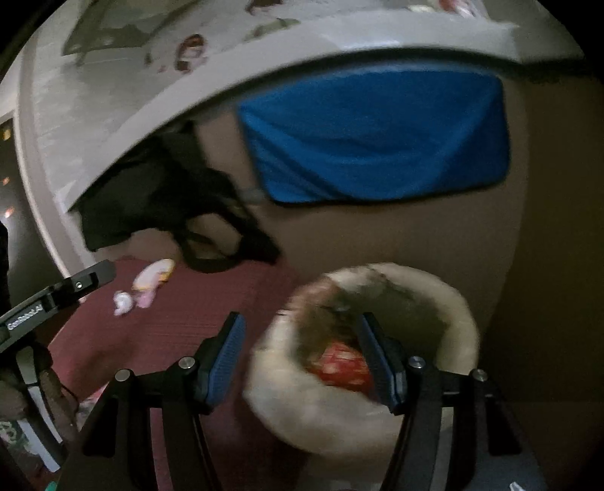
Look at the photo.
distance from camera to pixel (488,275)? 29.8cm
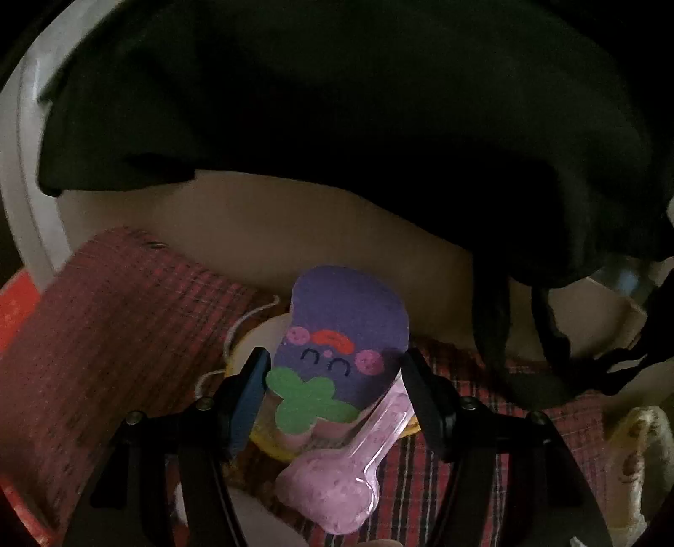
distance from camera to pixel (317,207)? 16.4cm
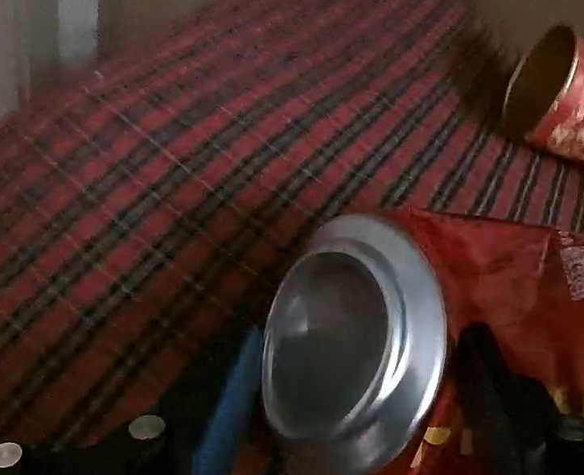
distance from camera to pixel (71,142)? 17.0cm
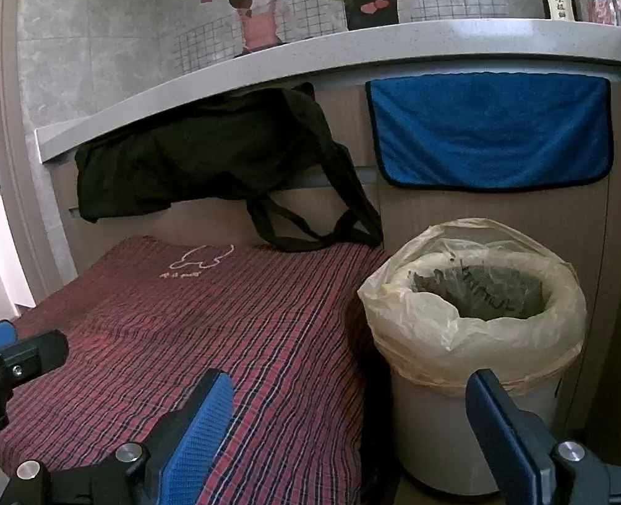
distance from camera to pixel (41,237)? 89.9cm
